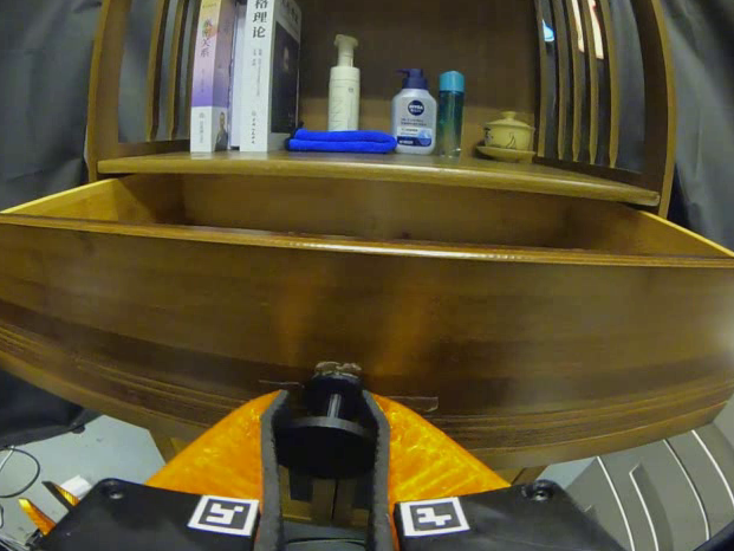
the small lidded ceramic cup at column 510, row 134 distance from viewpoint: 48.7 cm.
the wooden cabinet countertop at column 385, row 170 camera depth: 28.9 cm.
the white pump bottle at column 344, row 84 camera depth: 46.8 cm.
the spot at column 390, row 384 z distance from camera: 15.7 cm.
